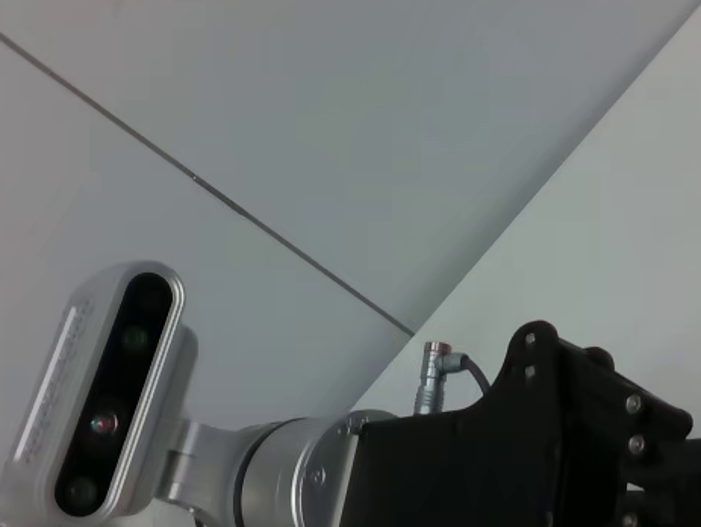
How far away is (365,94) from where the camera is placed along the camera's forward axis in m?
0.679

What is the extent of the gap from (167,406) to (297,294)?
1.319 ft

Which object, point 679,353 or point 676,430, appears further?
point 679,353

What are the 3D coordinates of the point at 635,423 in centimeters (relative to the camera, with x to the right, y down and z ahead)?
(6.6, 3.7, 21.1)

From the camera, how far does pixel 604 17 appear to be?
2.341 feet

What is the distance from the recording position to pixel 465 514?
0.797ft

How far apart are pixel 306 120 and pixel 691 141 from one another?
27.1 centimetres

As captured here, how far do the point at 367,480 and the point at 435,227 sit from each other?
45.7 cm

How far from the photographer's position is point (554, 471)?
0.218 meters

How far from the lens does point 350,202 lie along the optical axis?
2.316 ft

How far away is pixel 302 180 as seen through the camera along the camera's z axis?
2.259 ft

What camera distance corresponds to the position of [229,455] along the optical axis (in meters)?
0.338

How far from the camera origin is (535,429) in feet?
0.754

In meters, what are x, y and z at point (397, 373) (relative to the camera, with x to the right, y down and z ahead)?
(0.037, 0.086, 0.716)

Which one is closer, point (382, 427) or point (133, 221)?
point (382, 427)

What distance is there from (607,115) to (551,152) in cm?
5.5

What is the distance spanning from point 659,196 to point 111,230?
0.379 meters

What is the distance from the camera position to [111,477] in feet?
0.961

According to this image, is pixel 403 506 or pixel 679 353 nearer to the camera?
pixel 403 506

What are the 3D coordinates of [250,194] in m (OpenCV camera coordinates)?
(-0.074, -0.051, 0.680)

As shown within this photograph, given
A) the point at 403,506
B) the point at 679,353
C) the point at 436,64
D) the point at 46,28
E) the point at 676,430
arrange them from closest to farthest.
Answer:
the point at 676,430 → the point at 403,506 → the point at 679,353 → the point at 46,28 → the point at 436,64

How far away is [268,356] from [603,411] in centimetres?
52.8

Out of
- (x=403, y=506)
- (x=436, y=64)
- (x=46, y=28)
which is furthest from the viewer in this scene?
(x=436, y=64)
